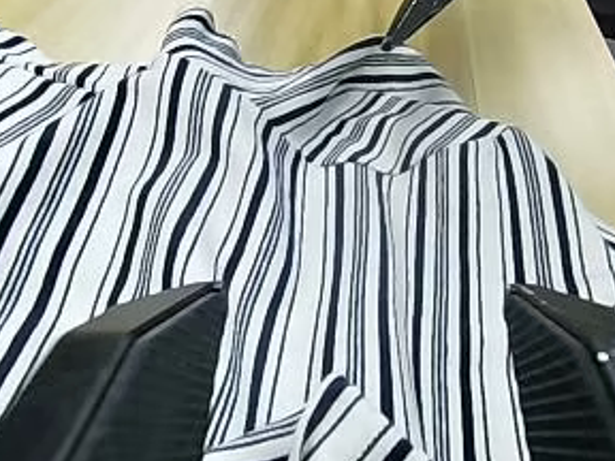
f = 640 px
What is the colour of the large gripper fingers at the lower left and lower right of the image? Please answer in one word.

Black

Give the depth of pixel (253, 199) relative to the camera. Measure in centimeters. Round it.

22 centimetres

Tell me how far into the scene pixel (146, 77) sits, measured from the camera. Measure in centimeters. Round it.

26 centimetres

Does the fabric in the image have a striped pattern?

Yes, it is striped.

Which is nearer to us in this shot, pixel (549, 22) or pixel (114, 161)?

pixel (114, 161)

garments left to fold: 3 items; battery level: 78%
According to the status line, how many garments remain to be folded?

There are 3 items left to fold.

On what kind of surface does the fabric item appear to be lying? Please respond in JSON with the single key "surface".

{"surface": "light wood-look surface"}

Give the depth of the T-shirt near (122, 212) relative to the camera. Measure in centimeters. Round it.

21 centimetres

